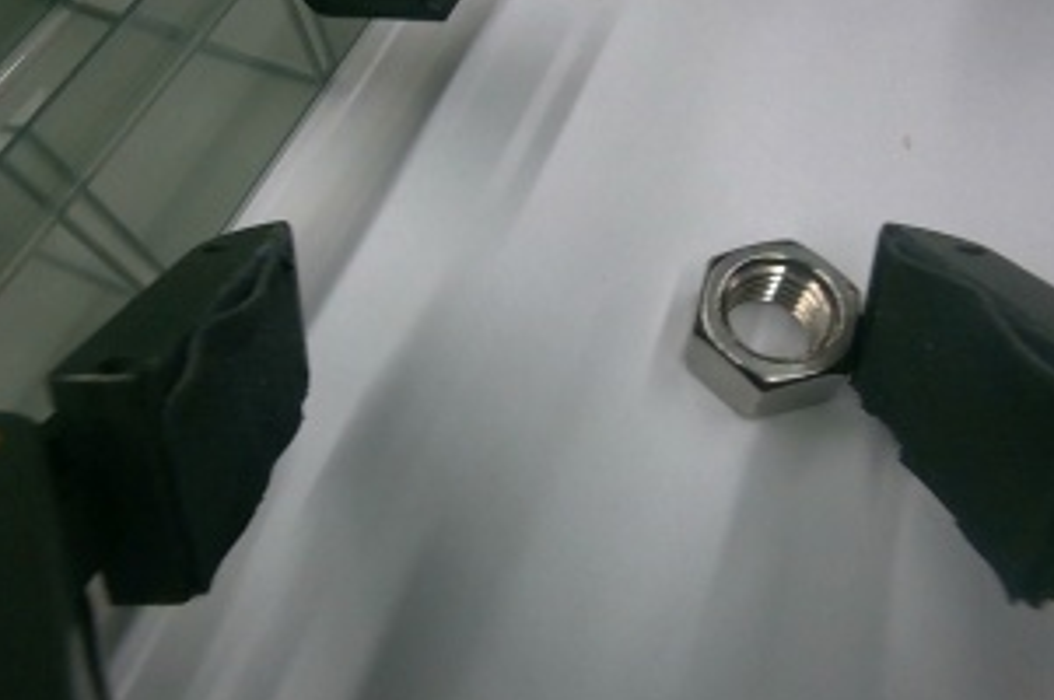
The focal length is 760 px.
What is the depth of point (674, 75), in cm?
13.6
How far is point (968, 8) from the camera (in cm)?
13.8
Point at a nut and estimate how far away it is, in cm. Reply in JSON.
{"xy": [775, 274], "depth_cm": 10.5}
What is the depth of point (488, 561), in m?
0.101
